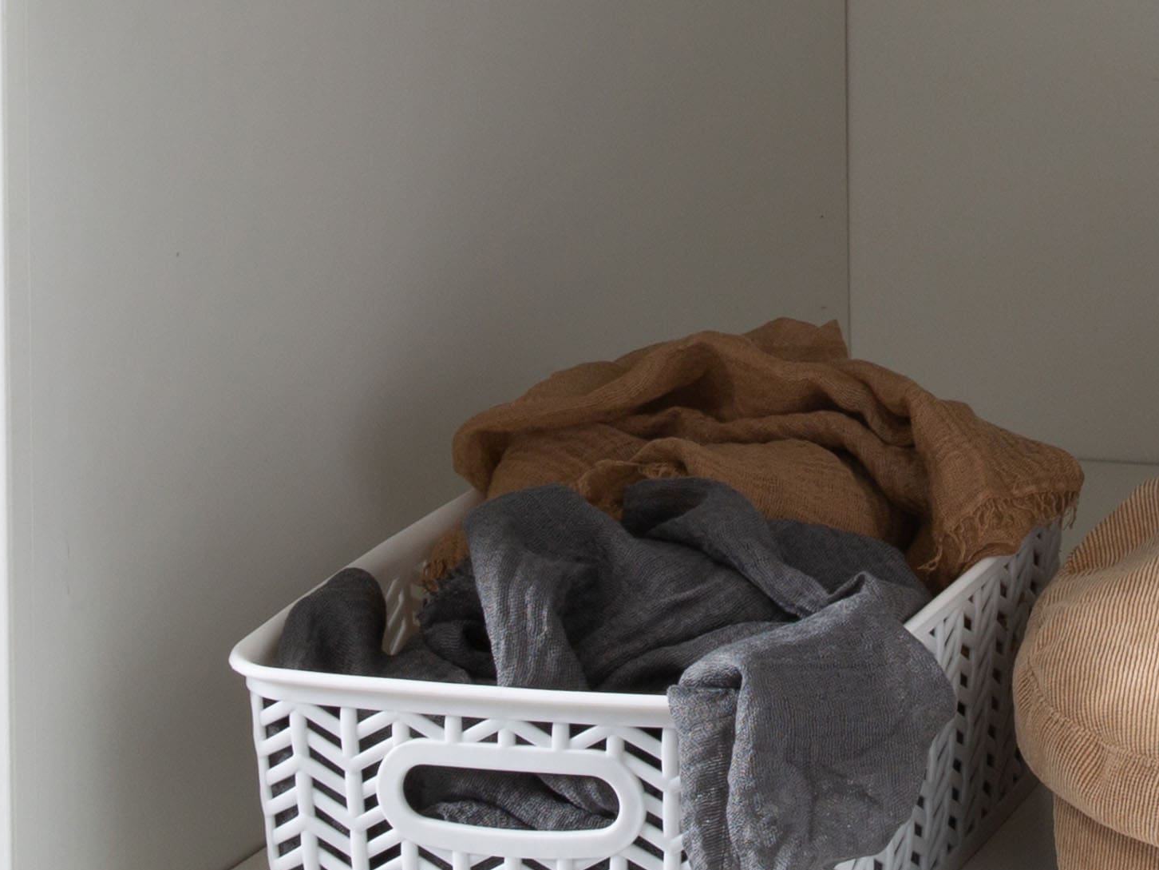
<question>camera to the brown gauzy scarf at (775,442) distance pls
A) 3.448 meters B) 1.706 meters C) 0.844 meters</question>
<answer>B</answer>
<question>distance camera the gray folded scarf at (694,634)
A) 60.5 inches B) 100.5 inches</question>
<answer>A</answer>
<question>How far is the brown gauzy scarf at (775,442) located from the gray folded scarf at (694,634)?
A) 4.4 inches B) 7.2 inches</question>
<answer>B</answer>
